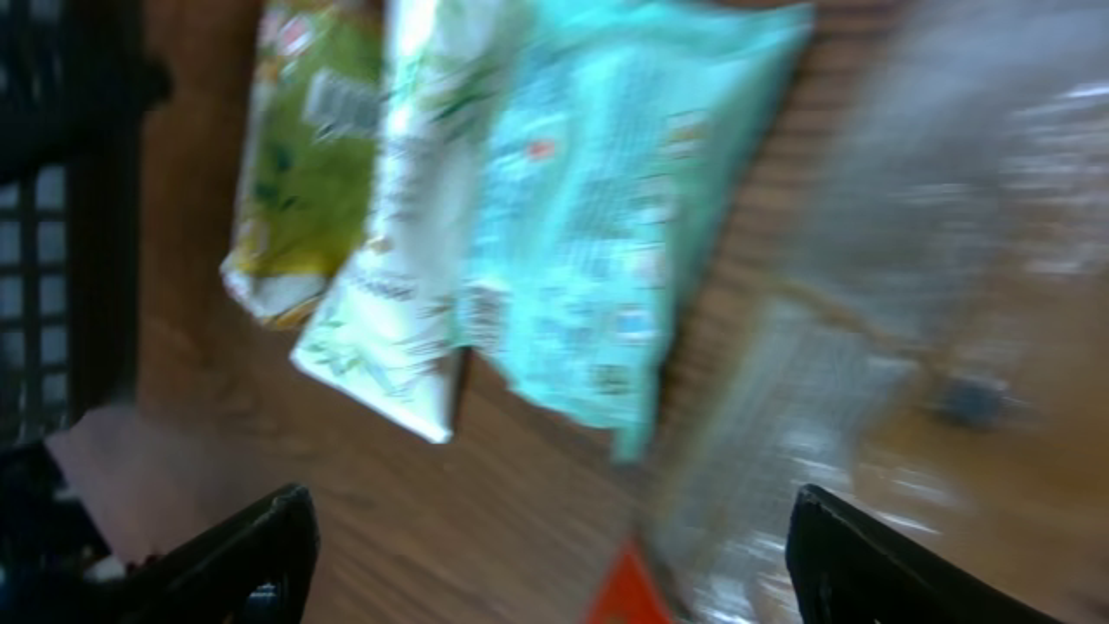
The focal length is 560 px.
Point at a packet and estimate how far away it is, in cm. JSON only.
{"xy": [652, 78], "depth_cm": 14.2}
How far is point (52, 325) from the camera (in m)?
0.41
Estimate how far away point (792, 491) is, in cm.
15.9
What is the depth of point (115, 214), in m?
0.42
